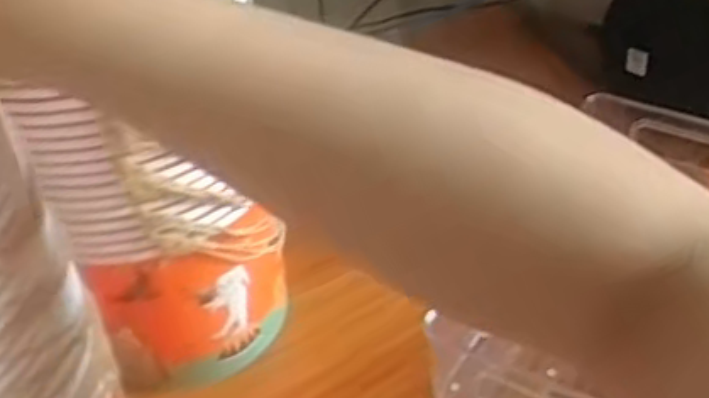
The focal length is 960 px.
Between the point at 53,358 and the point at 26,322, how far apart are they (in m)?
0.03

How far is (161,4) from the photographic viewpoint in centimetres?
34.7

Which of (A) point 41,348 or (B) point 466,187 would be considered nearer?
(B) point 466,187

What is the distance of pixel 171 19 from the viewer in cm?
34.3

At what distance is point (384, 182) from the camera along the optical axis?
0.33 meters

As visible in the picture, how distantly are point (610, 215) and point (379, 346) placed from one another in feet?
1.14

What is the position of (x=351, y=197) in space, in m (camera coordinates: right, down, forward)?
(-0.001, -0.001, 0.334)

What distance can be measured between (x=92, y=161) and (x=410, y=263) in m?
0.21

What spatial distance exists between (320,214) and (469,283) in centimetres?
5.8

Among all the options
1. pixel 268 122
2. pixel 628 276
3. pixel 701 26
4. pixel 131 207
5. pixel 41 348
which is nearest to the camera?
pixel 628 276

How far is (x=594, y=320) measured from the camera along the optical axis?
1.032 feet

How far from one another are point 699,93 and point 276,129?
47.1 centimetres

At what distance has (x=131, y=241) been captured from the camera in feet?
1.70

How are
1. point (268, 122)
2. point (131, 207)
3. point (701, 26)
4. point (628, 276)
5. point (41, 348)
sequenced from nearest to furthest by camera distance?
point (628, 276)
point (268, 122)
point (41, 348)
point (131, 207)
point (701, 26)

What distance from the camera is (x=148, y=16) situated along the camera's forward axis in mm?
345

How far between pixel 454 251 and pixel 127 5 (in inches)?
5.69

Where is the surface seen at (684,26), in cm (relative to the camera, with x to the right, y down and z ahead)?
(25.0, -13.1, 70.7)

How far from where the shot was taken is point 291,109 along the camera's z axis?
1.091 feet

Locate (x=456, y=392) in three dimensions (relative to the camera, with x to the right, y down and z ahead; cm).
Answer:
(6.2, 11.7, 58.5)

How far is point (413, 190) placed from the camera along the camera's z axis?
327 mm

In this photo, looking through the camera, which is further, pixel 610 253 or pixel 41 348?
pixel 41 348

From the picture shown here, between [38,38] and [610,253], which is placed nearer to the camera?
[610,253]

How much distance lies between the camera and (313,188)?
338mm
